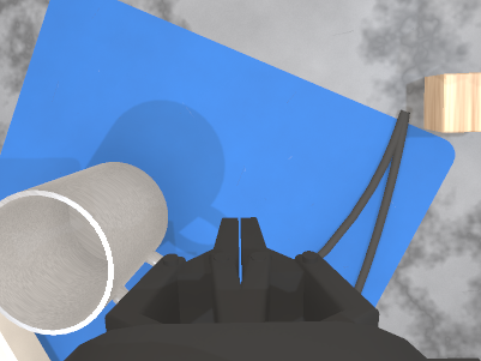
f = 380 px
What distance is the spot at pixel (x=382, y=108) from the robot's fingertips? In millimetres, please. 176 mm.
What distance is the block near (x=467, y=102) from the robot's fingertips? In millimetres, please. 176 mm.
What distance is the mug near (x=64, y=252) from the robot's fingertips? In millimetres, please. 207 mm.
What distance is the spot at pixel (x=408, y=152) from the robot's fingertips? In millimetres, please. 181 mm.
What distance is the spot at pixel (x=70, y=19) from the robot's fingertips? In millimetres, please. 243 mm.
